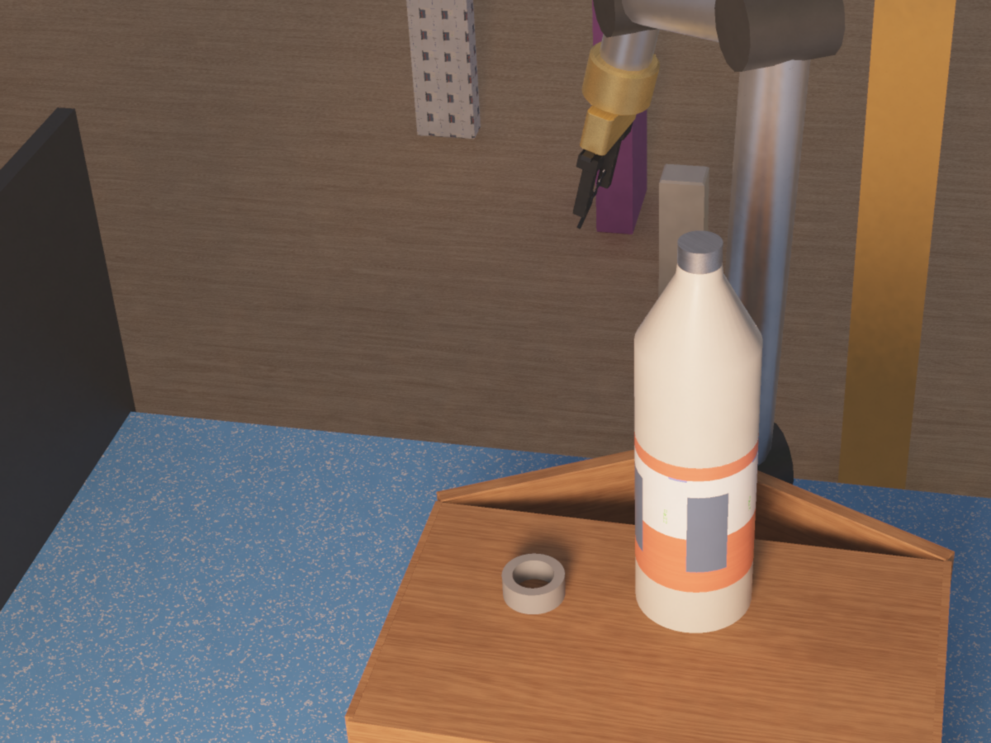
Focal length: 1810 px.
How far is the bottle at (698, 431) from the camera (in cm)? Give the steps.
Actual span ≈ 8.6 cm
Endpoints: (634, 431), (758, 431)
Span in the image = 758 − 634 = 124 px
Distance from the camera = focal length × actual span / span in the image = 1810 × 8.6 / 124 = 125.5 cm
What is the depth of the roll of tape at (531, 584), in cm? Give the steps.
Actual span ≈ 4.7 cm
Endpoints: (502, 584), (564, 584)
Span in the image = 564 − 502 = 62 px
Distance from the camera = focal length × actual span / span in the image = 1810 × 4.7 / 62 = 137.2 cm
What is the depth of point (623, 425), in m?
3.566
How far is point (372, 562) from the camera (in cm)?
184.6
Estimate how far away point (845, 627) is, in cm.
134.1
